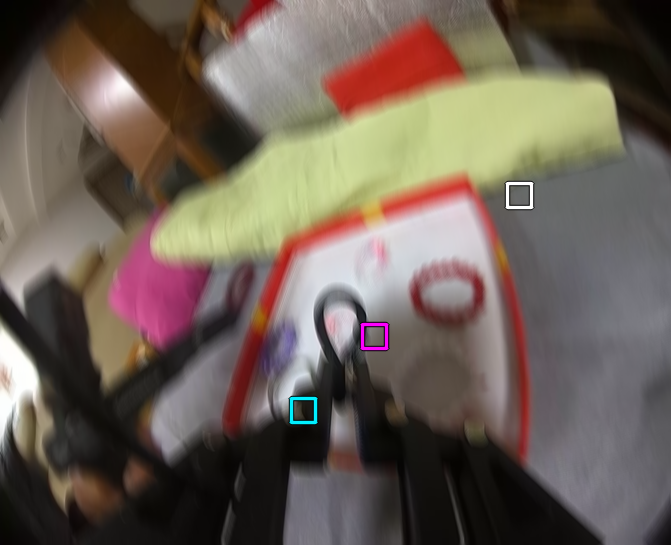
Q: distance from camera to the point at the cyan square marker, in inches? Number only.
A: 3.2
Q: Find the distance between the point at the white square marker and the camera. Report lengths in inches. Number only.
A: 8.5
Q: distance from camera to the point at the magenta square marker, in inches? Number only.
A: 8.5
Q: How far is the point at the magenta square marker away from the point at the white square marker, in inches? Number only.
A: 8.7
